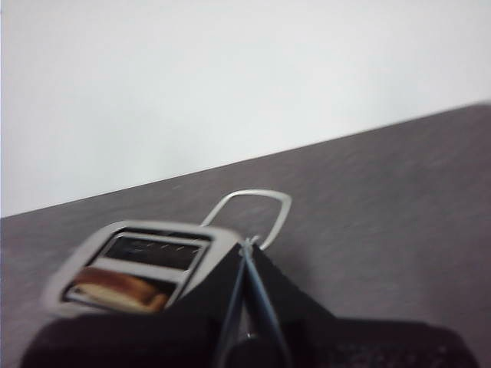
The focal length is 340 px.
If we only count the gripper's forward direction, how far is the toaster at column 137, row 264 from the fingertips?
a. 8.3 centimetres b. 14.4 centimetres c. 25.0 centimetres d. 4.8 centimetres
c.
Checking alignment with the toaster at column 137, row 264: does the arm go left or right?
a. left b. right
a.
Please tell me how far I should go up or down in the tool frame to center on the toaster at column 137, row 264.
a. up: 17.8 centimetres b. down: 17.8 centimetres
b.
